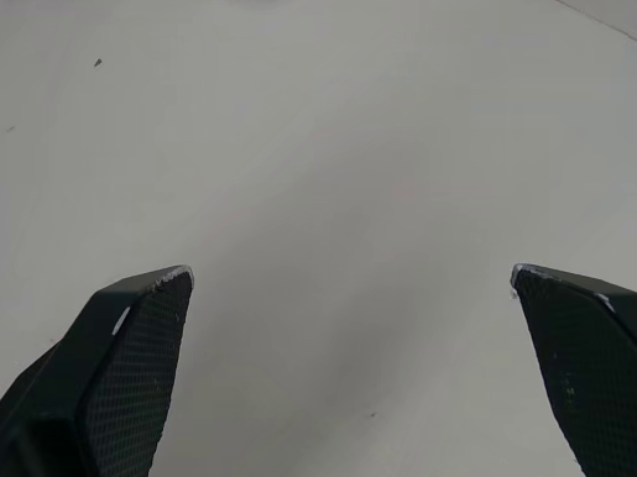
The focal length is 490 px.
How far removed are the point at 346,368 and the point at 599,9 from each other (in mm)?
269

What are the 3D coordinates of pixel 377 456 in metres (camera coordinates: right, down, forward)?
(0.021, 0.077, 0.173)

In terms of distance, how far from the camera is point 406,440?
17.4 centimetres

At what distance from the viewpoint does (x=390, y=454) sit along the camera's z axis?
0.173 meters

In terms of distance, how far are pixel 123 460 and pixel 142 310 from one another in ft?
0.068

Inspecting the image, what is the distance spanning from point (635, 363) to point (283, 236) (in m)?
0.160

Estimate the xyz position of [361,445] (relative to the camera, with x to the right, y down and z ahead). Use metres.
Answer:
(0.015, 0.074, 0.175)

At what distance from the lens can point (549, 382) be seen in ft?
0.301

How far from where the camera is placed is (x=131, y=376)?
0.070m

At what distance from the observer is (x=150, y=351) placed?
7.6 centimetres

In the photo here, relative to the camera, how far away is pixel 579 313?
79mm

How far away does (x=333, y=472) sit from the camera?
170 millimetres

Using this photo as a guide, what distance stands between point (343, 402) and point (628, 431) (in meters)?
0.122

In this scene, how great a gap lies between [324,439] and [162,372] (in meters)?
0.108

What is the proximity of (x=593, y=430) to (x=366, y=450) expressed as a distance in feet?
0.362

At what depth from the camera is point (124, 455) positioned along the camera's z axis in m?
0.067

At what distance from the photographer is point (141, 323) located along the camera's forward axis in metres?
0.073

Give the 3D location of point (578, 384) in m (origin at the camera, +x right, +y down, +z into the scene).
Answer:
(0.043, 0.024, 0.081)
